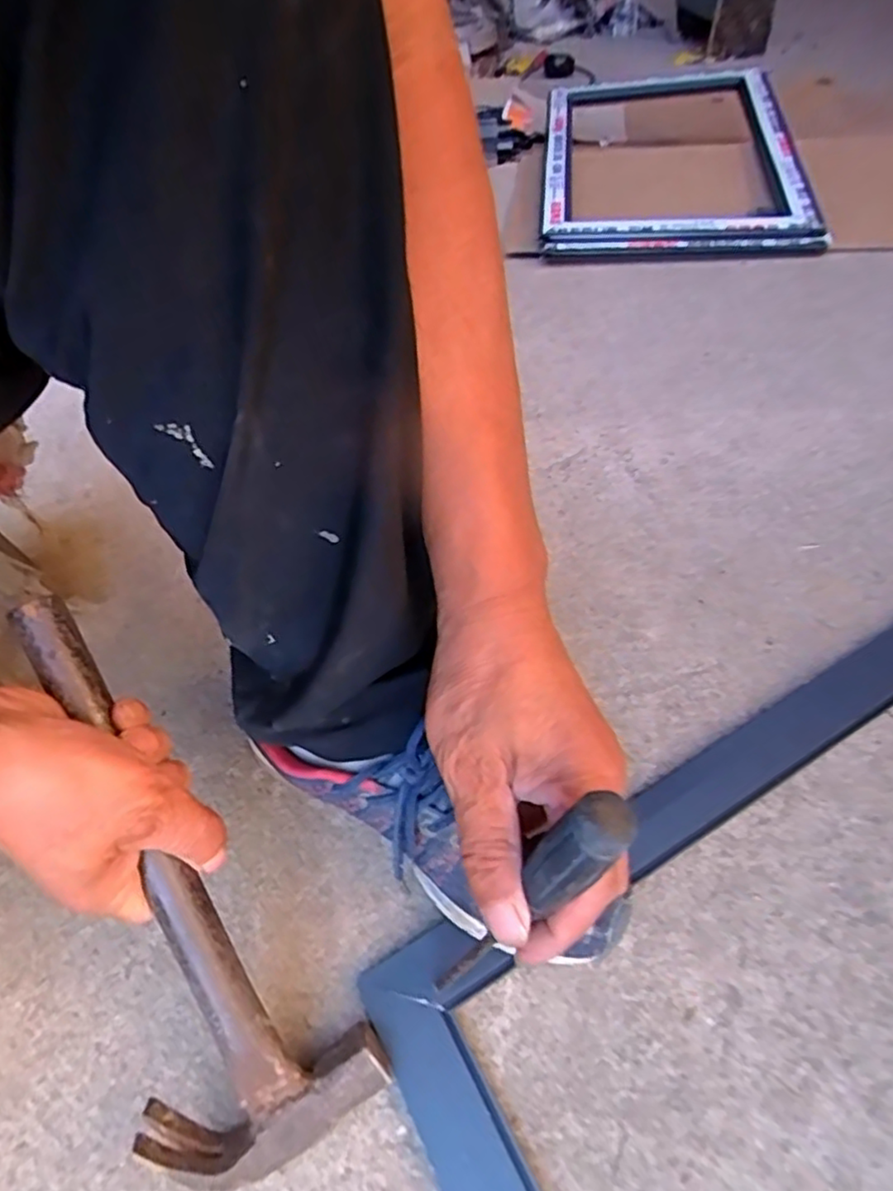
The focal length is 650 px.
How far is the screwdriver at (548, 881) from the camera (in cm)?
29.0
